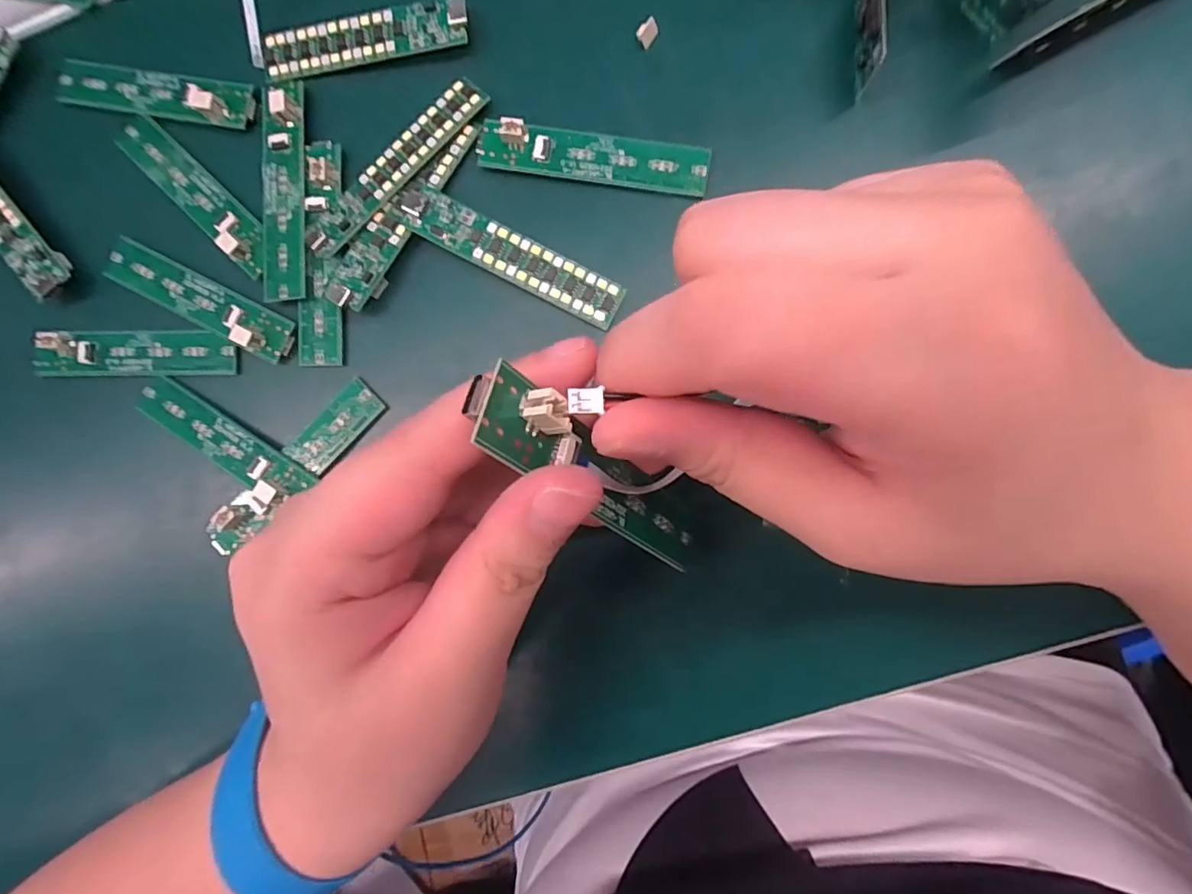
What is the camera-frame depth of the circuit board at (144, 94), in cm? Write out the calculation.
Opposite edges: (57, 81), (256, 108)
True size parallel to the image plane: about 7.7 cm
Size in the image = sqrt((256 - 57)^2 + (108 - 81)^2) = 201 px
Focal length: about 560 px
Distance = focal length * true size / size in the image = 560 * 7.7 / 201 = 21.5 cm
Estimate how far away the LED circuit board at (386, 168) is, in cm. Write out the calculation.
Opposite edges: (311, 252), (478, 88)
True size parallel to the image plane: about 8.5 cm
Size in the image = sqrt((478 - 311)^2 + (252 - 88)^2) = 234 px
Distance = focal length * true size / size in the image = 560 * 8.5 / 234 = 20.3 cm
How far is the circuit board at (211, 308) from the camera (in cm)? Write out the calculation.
Opposite edges: (109, 252), (292, 348)
True size parallel to the image plane: about 7.7 cm
Size in the image = sqrt((292 - 109)^2 + (348 - 252)^2) = 207 px
Distance = focal length * true size / size in the image = 560 * 7.7 / 207 = 20.8 cm
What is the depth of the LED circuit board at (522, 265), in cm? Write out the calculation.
Opposite edges: (395, 198), (617, 312)
True size parallel to the image plane: about 8.9 cm
Size in the image = sqrt((617 - 395)^2 + (312 - 198)^2) = 250 px
Distance = focal length * true size / size in the image = 560 * 8.9 / 250 = 19.9 cm
